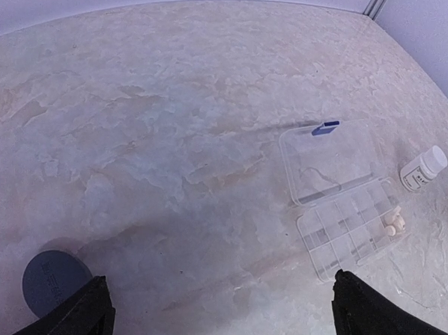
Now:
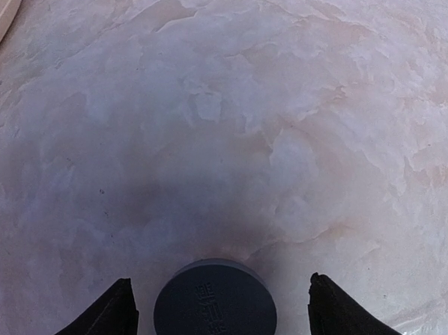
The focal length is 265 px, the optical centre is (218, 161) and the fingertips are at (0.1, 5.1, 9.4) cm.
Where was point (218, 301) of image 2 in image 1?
[54, 274]
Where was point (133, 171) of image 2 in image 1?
[12, 211]
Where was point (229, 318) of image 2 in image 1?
[61, 283]
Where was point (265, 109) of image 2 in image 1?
[82, 165]
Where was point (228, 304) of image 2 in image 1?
[60, 274]
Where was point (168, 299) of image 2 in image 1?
[27, 277]
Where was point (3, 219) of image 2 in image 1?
out of view
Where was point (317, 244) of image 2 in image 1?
[118, 239]
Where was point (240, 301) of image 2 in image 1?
[65, 271]
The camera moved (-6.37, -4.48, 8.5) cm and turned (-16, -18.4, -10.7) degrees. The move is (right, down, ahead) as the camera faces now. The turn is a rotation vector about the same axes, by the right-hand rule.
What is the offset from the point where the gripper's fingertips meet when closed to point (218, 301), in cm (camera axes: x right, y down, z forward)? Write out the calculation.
In image 1: (54, 274)
Lens distortion: large, but it has little effect on this depth
With the camera's turn undone = (54, 274) rotated by (16, 18.4, 10.7) degrees = (153, 166)
Parallax in y = 166 - 301 = -135 px
Pixels from centre = 166 - 161 = 5 px
Depth = (focal length · move down - pixels from centre · move ahead) / parallax = (265 · (-4.48) - 5 · 8.5) / (-135) = (-1187.2 - 42.5) / (-135) = -1229.7 / (-135) = 9.1 cm
Right of the camera ≈ 0.0 cm
Down from the camera ≈ 5.4 cm
From the fingertips = (right, down, depth) - fingertips = (0.0, 5.4, 9.1) - (0.1, 5.1, 9.4) = (-0.1, 0.3, -0.3) cm
Is that point where the fingertips would close? yes
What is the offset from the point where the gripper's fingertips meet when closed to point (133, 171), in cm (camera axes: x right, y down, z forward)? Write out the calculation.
In image 1: (12, 211)
Lens distortion: too large to triangulate
Depth by eye ≈ 12.9 cm
Right of the camera ≈ -4.3 cm
Down from the camera ≈ 0.5 cm
From the fingertips = (right, down, depth) - fingertips = (-4.3, 0.5, 12.9) - (0.1, 5.1, 9.4) = (-4.4, -4.6, 3.5) cm
Is that point where the fingertips would close? no
